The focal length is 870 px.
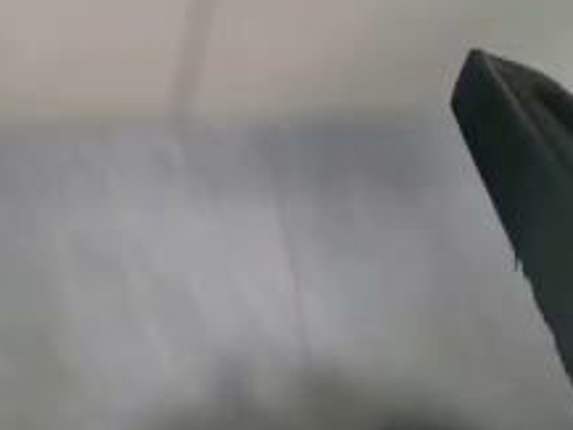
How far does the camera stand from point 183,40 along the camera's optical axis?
67.3cm

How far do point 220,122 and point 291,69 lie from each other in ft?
0.34

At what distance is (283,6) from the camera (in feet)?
2.16

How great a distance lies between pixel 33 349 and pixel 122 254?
13.1 cm

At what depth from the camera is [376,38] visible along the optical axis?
2.396ft

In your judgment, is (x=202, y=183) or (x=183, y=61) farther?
(x=202, y=183)

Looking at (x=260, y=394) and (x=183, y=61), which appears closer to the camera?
(x=183, y=61)

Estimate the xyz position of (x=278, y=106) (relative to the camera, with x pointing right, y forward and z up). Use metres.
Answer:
(-0.009, 0.819, 0.101)

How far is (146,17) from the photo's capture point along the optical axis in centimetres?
62.9

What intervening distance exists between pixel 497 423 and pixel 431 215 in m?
0.21

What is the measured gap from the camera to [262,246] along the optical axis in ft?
3.00

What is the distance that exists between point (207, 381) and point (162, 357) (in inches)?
1.89

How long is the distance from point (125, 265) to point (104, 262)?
0.02 m

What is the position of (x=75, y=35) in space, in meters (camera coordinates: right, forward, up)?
(-0.157, 0.631, 0.135)

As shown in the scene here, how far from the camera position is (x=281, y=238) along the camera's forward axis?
3.018 ft

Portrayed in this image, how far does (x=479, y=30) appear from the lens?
2.480 feet

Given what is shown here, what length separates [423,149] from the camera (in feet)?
3.25

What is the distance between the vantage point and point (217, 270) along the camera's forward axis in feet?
2.94

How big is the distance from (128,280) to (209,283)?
82 millimetres

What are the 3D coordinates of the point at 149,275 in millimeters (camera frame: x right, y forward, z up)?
(-138, 877, -61)
